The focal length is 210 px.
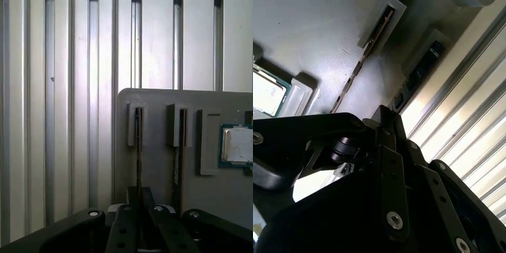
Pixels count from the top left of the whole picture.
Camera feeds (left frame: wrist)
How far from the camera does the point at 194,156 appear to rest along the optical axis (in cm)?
18.7

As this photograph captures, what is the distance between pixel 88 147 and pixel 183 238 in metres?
0.125

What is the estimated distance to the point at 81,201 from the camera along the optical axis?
18.9cm

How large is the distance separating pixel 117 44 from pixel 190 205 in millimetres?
162

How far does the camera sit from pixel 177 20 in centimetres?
19.7

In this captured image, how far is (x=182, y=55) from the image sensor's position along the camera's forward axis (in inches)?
7.70

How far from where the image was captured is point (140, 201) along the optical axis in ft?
0.467

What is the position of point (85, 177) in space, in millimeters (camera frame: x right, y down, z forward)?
(-37, 47, 190)

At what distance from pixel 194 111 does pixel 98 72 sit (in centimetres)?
9.4

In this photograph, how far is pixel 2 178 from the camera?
0.185 m

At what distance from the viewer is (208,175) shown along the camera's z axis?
0.622 ft

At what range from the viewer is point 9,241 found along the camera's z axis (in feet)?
0.611

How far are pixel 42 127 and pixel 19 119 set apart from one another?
21 millimetres

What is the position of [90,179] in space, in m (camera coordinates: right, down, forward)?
(-0.033, 0.048, 0.191)
